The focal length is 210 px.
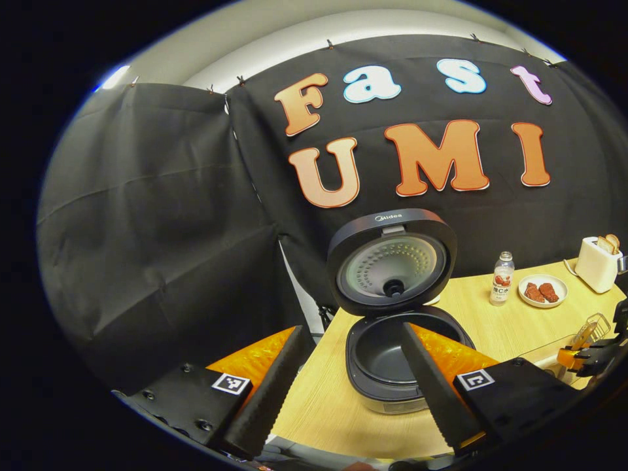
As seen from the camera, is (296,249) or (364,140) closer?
(364,140)

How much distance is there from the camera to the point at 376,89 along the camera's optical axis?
628mm

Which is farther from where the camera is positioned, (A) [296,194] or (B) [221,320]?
(A) [296,194]

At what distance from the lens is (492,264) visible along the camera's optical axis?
630mm

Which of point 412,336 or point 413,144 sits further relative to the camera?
point 413,144

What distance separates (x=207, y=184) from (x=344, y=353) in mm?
882

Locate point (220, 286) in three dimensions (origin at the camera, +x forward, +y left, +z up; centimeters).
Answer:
(75.0, 37.4, -22.1)

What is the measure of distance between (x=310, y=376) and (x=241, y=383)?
0.53m

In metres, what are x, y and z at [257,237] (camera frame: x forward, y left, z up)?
(1.023, 0.284, -0.012)

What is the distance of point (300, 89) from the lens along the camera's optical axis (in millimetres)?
779

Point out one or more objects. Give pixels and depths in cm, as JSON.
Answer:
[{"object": "rice cooker", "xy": [386, 366], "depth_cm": 39.1}]

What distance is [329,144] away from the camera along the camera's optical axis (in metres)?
0.82

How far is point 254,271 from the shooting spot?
0.95m

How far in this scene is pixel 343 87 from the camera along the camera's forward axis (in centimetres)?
68.9

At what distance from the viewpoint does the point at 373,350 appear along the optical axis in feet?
1.40

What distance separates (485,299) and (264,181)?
1.16 meters

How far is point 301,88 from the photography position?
777 millimetres

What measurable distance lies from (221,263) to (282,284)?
0.45 m
